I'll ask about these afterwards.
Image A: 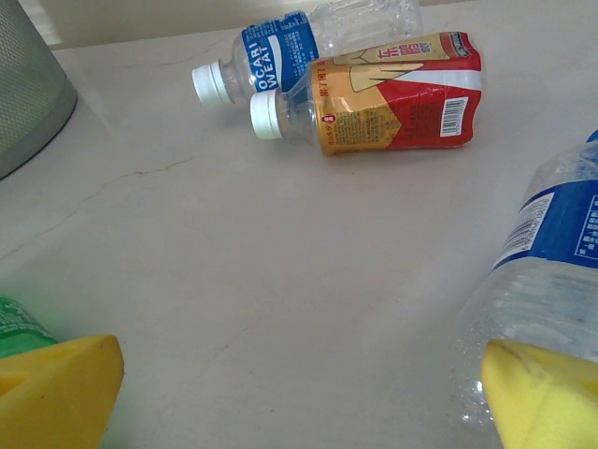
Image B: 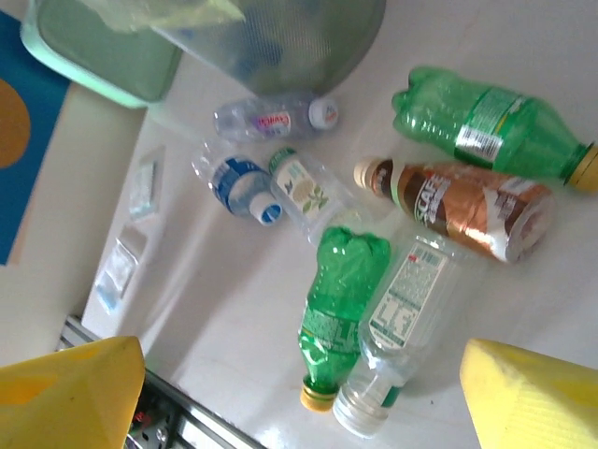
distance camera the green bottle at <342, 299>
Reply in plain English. That's 29.7 centimeters.
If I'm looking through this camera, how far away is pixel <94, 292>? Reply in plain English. 68.1 centimeters, roughly.
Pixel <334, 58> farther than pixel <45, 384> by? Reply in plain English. About 35.1 centimeters.
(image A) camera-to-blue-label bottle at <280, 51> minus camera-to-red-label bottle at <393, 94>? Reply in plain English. The blue-label bottle at <280, 51> is 4.2 centimeters farther back.
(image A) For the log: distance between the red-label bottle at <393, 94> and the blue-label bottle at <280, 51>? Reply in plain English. I get 8.6 centimeters.
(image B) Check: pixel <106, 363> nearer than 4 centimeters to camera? no
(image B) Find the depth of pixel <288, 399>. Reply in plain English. The camera is 36.7 centimeters from pixel <288, 399>.
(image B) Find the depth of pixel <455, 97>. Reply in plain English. 27.9 centimeters or so.
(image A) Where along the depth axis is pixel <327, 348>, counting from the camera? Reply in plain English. Depth: 16.5 centimeters.
